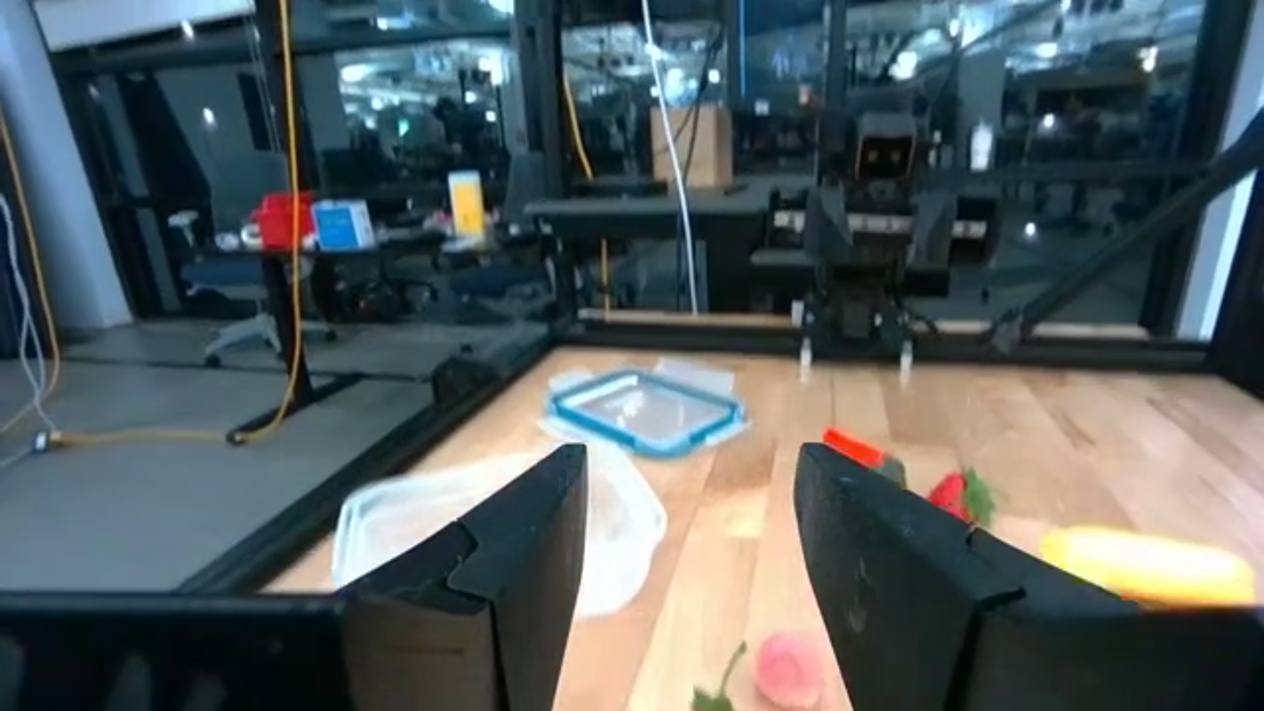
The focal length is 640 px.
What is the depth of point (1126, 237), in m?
0.619
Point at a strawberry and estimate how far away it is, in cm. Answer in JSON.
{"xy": [958, 494], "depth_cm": 41.5}
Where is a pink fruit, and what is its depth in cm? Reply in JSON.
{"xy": [787, 662], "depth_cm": 30.1}
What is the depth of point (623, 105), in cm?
302.1
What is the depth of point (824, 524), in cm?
9.2
